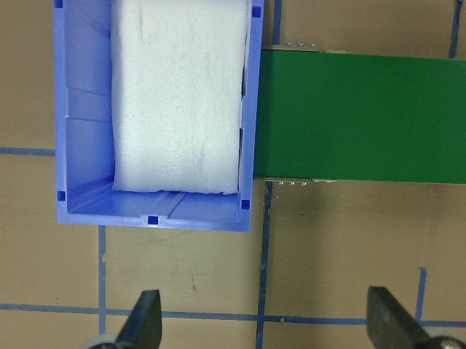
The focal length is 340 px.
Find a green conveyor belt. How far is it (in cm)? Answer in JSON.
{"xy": [342, 116], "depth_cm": 40.3}
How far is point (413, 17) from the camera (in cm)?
45.7
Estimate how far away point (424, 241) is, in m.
0.498
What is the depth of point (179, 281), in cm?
50.5
